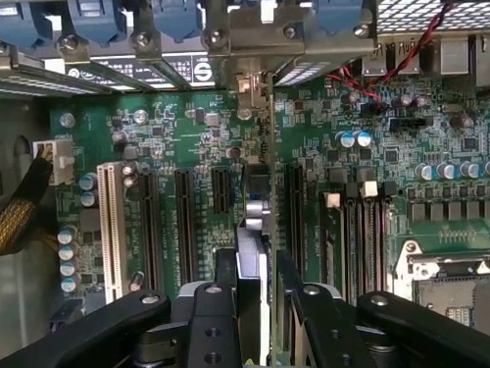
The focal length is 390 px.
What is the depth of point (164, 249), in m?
0.22
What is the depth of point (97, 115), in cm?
21.8
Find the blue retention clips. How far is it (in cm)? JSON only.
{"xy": [174, 13], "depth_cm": 9.5}
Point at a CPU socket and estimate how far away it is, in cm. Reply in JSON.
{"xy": [461, 290], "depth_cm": 22.1}
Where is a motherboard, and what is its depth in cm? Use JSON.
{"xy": [372, 198], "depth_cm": 21.4}
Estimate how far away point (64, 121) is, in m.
0.22
